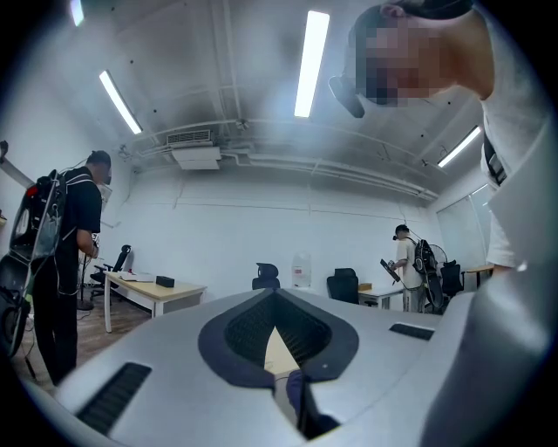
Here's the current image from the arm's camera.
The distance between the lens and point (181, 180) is 241.5 centimeters.
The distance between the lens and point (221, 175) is 252.3 centimeters.
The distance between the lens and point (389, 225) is 236.0 centimeters.
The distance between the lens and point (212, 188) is 240.1 centimeters.
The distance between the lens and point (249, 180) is 250.5 centimeters.
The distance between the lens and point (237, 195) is 236.9 centimeters.
